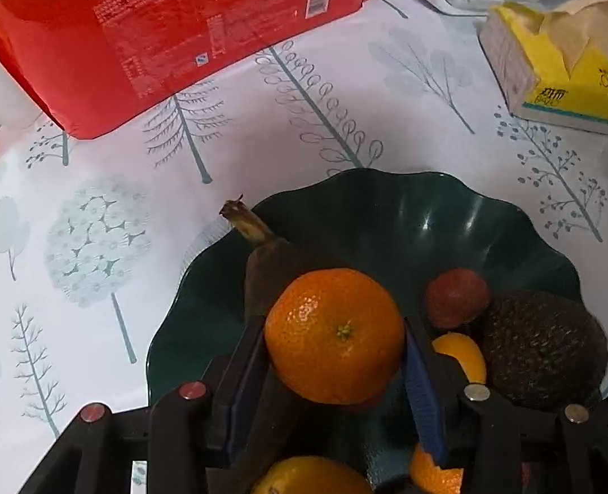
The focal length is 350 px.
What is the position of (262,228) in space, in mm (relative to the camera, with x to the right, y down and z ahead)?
(-19, -8, 156)

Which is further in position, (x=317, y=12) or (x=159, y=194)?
(x=317, y=12)

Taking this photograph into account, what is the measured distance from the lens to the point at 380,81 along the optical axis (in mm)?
225

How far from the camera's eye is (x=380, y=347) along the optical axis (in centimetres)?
9.6

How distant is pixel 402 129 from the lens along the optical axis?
0.211 m

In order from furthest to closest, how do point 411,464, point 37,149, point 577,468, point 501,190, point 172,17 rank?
point 37,149 → point 501,190 → point 172,17 → point 411,464 → point 577,468

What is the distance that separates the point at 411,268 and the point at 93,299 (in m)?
0.183

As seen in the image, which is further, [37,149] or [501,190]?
[37,149]

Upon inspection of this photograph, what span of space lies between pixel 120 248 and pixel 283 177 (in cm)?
10.8

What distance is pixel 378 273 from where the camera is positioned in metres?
0.173

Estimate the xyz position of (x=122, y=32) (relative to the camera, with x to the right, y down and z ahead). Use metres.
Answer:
(-0.105, -0.118, 0.148)

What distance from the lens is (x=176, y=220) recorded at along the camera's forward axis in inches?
7.61

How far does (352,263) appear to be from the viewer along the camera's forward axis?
0.173m

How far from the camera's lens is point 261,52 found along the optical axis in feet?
0.780

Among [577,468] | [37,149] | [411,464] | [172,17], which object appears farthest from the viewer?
[37,149]

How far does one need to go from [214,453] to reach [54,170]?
246mm

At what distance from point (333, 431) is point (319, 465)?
3.2 centimetres

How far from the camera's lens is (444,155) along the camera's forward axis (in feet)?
0.669

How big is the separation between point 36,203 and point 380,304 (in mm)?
250

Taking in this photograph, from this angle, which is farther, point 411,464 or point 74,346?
point 74,346

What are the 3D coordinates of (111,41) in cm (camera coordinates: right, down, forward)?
(-11.1, -11.4, 14.8)

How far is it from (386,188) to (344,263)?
0.044m

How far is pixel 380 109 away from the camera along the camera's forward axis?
216 mm
